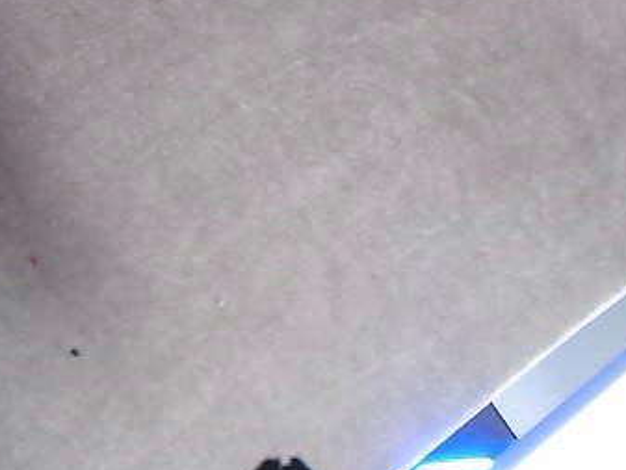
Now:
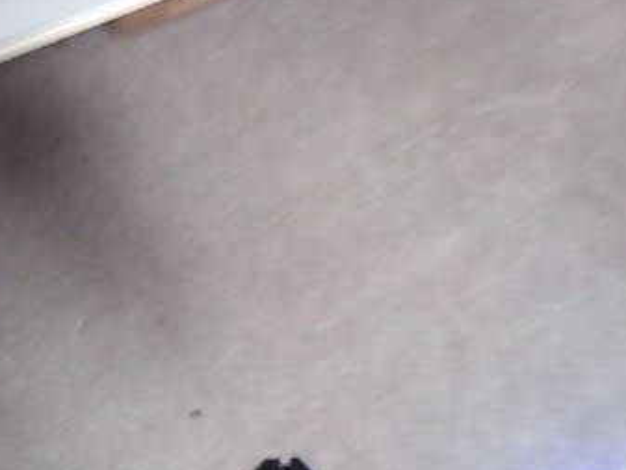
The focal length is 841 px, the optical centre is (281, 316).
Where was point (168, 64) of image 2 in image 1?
out of view
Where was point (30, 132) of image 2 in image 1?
out of view
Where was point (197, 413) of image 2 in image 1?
[76, 351]
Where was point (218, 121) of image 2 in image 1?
[83, 54]
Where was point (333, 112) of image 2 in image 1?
[202, 43]
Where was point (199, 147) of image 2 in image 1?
[65, 81]
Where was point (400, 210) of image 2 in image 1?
[274, 141]
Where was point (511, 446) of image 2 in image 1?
[392, 368]
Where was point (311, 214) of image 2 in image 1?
[184, 147]
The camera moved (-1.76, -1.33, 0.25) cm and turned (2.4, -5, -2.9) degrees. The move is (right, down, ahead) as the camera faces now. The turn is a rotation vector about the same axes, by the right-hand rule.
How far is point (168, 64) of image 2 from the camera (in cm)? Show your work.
In image 1: out of view, so can't triangulate
Depth ~ 32.7 cm
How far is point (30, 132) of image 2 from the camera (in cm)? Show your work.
In image 1: out of view, so can't triangulate
Depth ~ 31.3 cm
